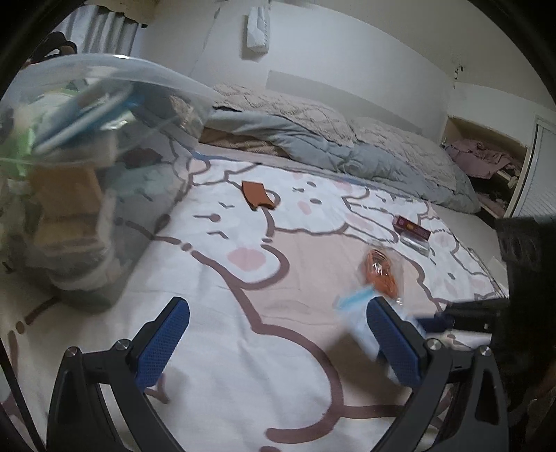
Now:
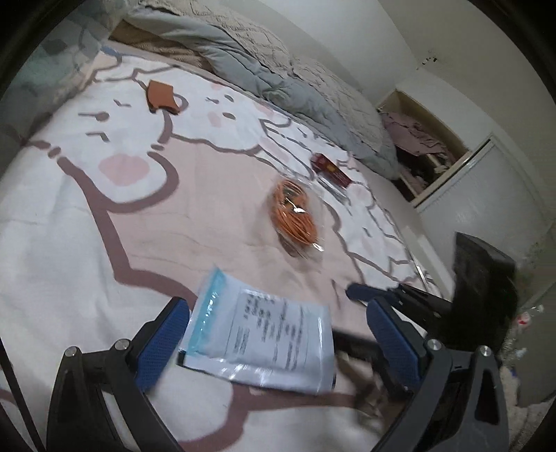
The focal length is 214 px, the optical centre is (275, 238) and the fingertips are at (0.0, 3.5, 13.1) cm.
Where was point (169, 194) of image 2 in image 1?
[284, 275]
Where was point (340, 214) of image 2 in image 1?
[423, 266]
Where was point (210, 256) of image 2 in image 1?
[319, 315]
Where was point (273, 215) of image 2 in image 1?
[364, 279]
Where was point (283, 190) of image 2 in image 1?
[372, 257]
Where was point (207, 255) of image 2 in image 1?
[316, 314]
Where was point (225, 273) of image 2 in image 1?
[331, 325]
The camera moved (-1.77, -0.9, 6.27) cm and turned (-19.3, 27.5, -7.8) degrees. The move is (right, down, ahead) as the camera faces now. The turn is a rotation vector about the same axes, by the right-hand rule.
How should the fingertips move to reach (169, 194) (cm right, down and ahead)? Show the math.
Match in image 1: (284, 275)
Lens distortion: too large to triangulate
Depth by eye ≈ 15.4 cm
Right of the camera ≈ -8.6 cm
Down from the camera ≈ -3.5 cm
Offset = (right, down, depth) - fingertips = (-8.6, -3.5, 15.4) - (0.0, 3.5, 13.1) = (-8.6, -7.0, 2.3) cm
Is that point where the fingertips would close? no
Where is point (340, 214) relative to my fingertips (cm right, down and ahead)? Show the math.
Match in image 1: (423, 266)
Lens distortion: too large to triangulate
Depth by eye ≈ 35.2 cm
Right of the camera ≈ 11.0 cm
Down from the camera ≈ -4.1 cm
Offset = (right, down, depth) - fingertips = (11.0, -4.1, 35.2) - (0.0, 3.5, 13.1) = (11.0, -7.6, 22.1) cm
Is that point where the fingertips would close? no
